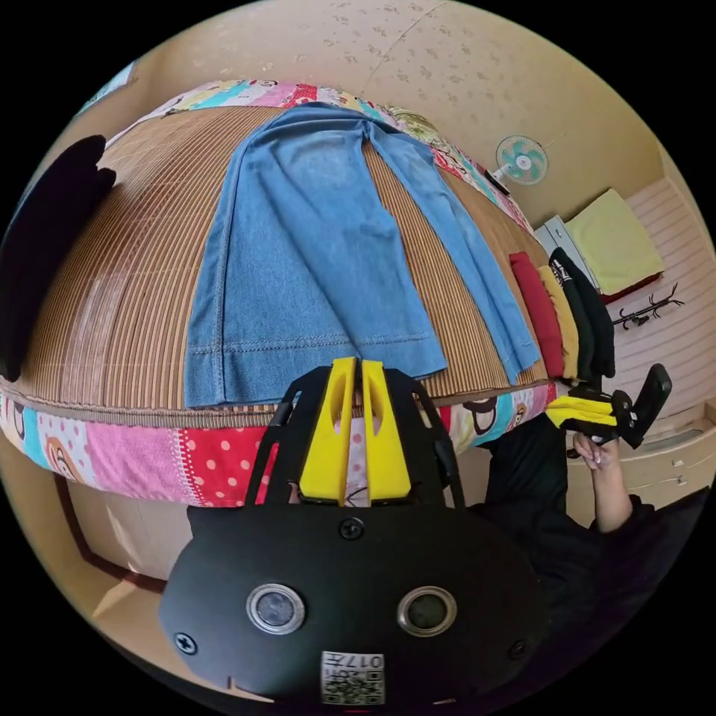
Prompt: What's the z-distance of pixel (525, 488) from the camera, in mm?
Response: Approximately 392 mm

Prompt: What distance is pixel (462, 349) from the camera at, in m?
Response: Approximately 0.298 m

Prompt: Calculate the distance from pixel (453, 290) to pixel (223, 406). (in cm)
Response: Approximately 36.4 cm

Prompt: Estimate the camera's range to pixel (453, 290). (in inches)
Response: Approximately 13.0 in

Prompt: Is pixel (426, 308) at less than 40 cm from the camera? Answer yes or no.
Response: Yes

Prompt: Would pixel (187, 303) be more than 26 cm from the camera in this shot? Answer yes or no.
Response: No

